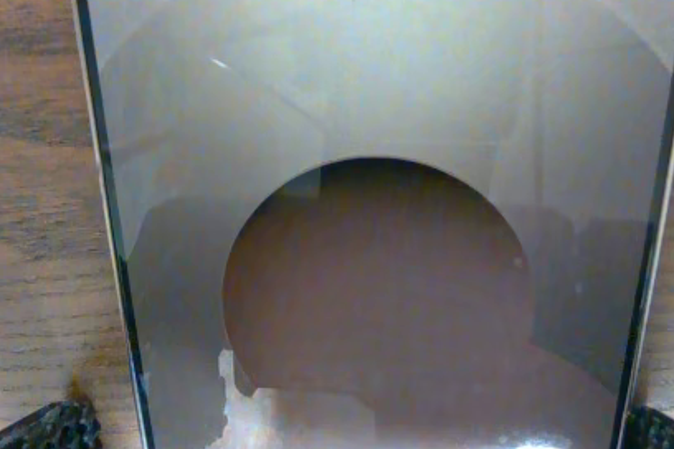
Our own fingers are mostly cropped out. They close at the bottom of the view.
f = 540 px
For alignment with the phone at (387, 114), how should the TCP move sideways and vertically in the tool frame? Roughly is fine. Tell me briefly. Move 0 centimetres right and 6 centimetres up.
